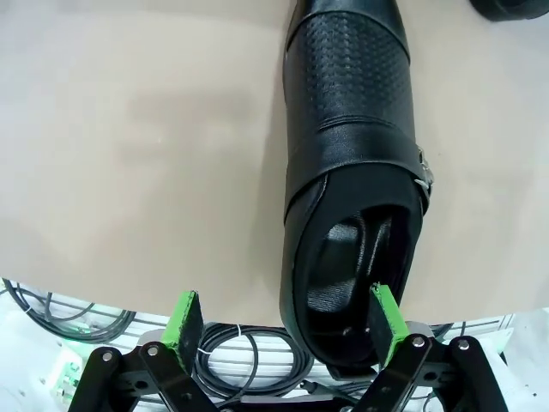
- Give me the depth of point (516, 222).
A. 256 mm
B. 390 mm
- A
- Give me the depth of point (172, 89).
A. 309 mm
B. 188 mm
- B
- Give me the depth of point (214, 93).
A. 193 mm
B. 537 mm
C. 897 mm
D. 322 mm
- A
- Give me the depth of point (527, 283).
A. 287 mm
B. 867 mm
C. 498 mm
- A
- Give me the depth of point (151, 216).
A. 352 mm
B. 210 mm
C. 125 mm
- B
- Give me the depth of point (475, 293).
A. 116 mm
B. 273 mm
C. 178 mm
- B
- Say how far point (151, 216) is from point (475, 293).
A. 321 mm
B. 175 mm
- A
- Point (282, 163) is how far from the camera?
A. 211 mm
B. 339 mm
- A
